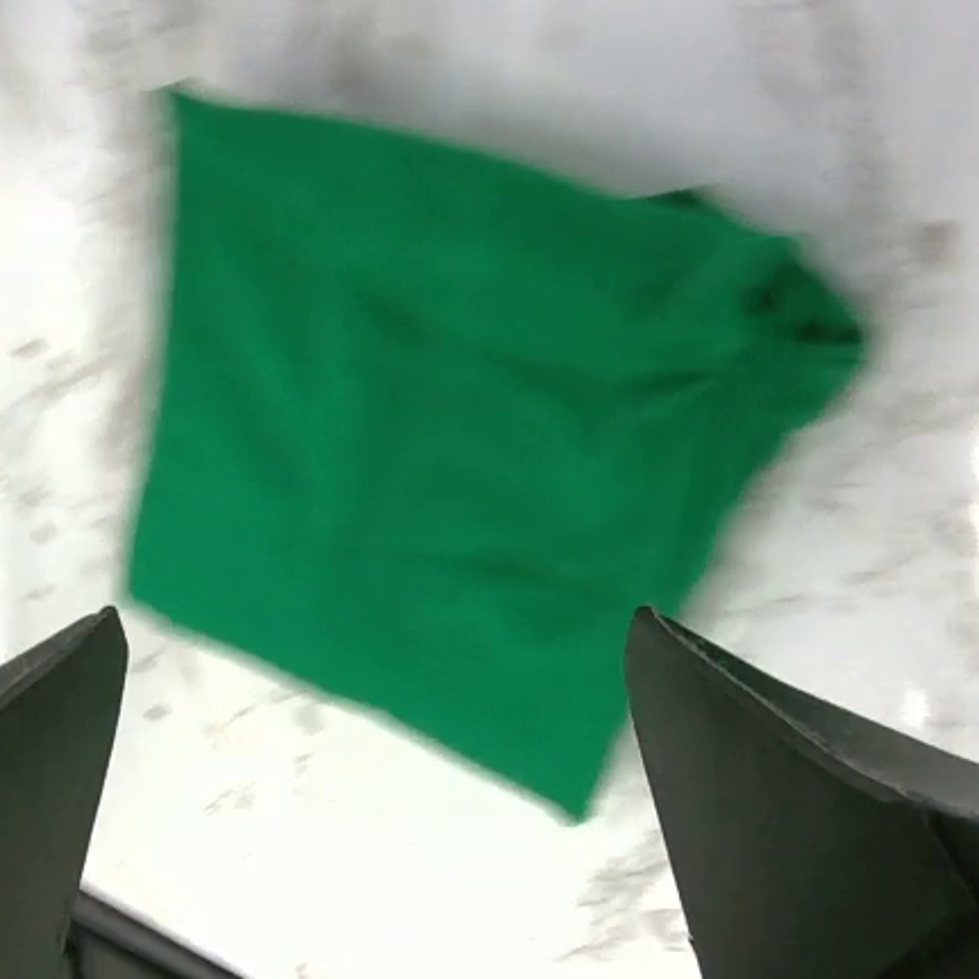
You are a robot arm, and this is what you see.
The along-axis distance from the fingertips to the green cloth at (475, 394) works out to 12 centimeters.
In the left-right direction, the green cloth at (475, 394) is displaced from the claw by 3 centimeters to the right.
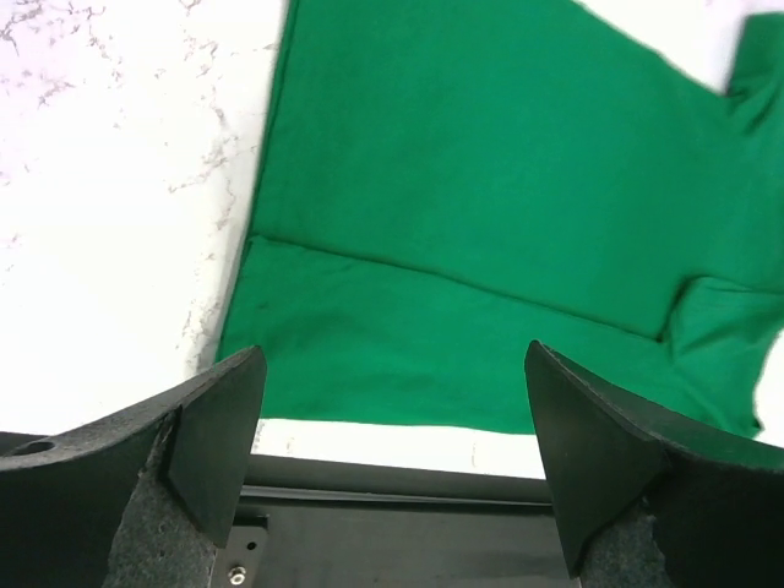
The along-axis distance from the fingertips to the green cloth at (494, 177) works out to 20 centimeters.
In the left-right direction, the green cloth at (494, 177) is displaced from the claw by 7 centimeters to the right.
